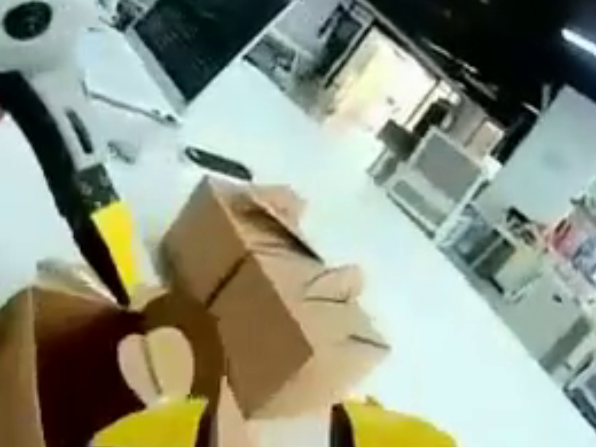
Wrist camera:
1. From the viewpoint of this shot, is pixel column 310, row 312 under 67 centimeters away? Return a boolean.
true
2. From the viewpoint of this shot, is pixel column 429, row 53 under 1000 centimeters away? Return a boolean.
true
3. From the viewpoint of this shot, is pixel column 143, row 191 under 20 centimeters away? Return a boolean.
false
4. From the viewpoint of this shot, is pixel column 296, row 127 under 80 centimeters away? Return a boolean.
false
